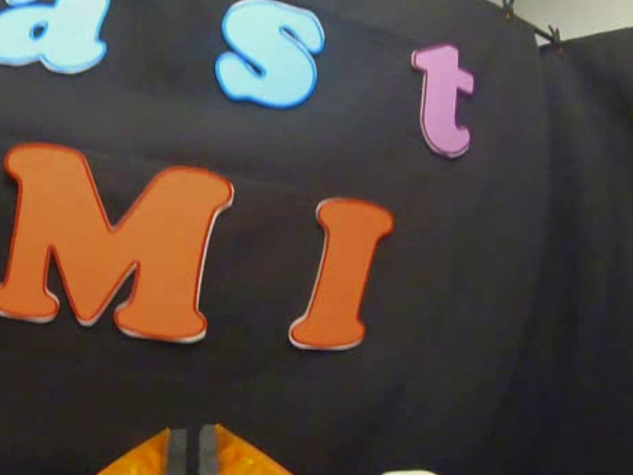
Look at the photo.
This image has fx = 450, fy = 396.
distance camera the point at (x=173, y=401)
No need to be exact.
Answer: 0.57 m, roughly.
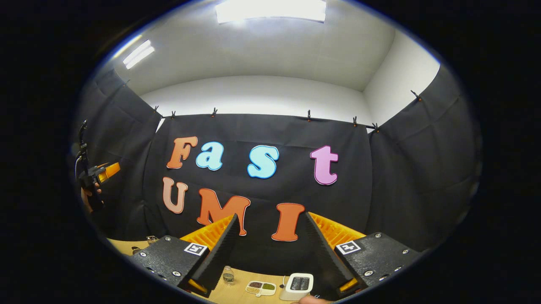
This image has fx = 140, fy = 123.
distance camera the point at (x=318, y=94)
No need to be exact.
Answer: 1.57 m, roughly.
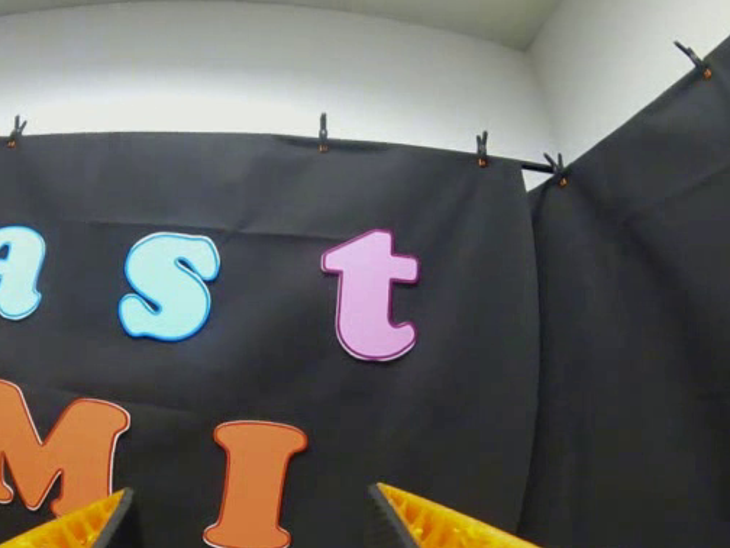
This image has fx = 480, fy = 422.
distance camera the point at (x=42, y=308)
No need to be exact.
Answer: 0.71 m, roughly.
